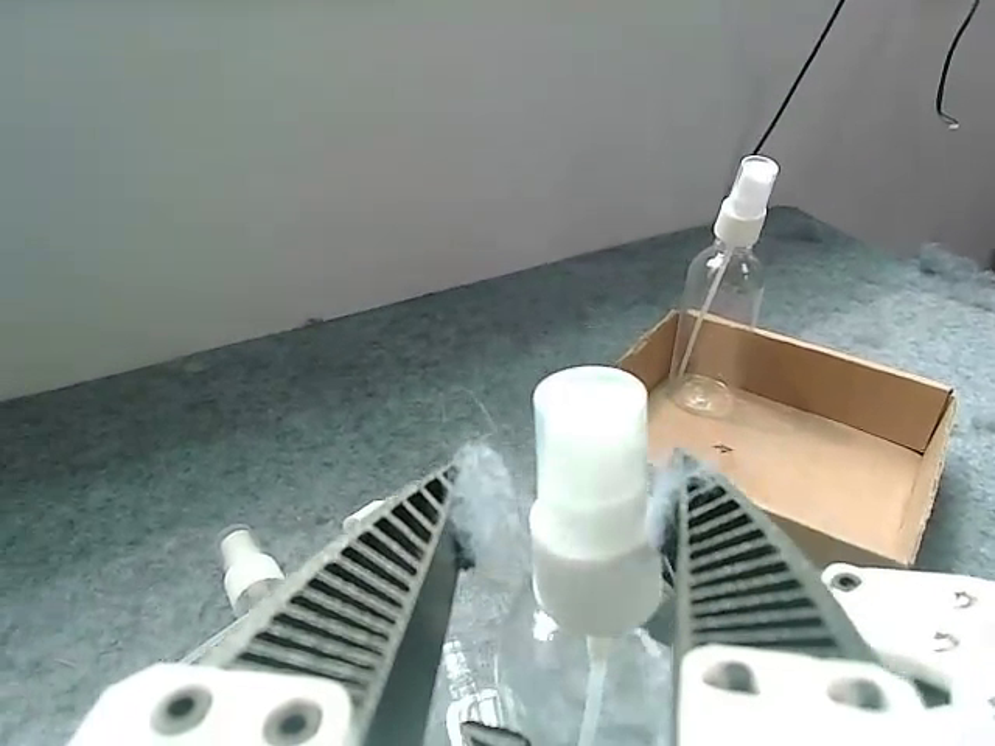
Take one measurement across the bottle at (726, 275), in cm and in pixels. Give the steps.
Actual size ≈ 14.8 cm
Endpoints: (699, 412), (750, 157)
Apparent size = √((750 - 699)² + (412 - 157)²) = 260 px
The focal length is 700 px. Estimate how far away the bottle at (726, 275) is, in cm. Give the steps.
Depth = focal length × actual size / apparent size = 700 × 14.8 / 260 = 39.8 cm
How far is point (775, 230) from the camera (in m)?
0.662
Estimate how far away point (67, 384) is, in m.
0.420
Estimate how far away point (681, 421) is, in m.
0.402
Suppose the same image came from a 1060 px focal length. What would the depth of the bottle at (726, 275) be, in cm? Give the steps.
Depth = focal length × actual size / apparent size = 1060 × 14.8 / 260 = 60.3 cm
